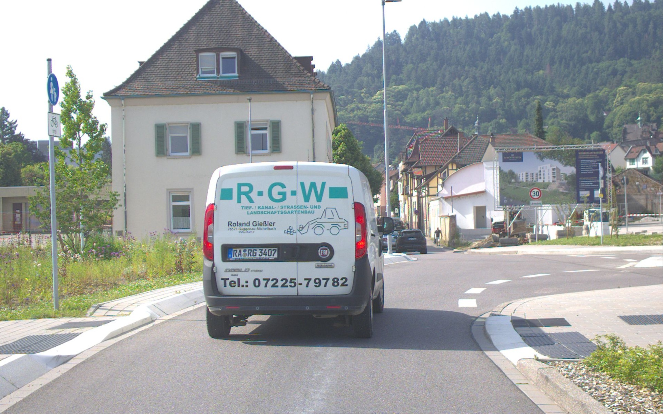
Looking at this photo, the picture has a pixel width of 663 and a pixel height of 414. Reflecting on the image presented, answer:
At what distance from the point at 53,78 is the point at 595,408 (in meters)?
9.56

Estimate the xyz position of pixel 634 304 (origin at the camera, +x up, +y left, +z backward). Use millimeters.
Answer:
(-1279, -3866, -14997)

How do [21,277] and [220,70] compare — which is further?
[220,70]

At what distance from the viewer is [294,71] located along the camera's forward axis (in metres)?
63.0

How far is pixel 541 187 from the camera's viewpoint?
57062mm

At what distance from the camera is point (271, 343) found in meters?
12.1

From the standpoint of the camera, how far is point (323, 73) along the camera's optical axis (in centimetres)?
6274

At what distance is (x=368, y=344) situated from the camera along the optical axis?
12.0 meters

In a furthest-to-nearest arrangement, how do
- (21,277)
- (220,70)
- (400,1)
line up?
(220,70)
(400,1)
(21,277)

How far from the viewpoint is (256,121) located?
204 feet

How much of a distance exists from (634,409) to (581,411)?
34 centimetres

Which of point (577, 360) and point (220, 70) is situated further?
point (220, 70)

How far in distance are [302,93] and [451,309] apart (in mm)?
46612

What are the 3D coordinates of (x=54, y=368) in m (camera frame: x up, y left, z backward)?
(-1.40, 2.34, -10.08)

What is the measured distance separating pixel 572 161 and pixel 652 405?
60.0 m

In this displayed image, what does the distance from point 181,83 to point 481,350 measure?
52.4m

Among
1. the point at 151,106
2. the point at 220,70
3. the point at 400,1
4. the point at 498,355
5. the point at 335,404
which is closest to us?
the point at 335,404

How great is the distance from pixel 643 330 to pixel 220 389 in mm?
5217

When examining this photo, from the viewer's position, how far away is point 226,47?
62795mm

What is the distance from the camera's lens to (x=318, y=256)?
38.1 ft

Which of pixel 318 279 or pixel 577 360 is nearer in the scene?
pixel 577 360

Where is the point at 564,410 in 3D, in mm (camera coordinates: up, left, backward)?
(-1432, -1634, -8204)

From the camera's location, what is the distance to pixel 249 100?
62.3m
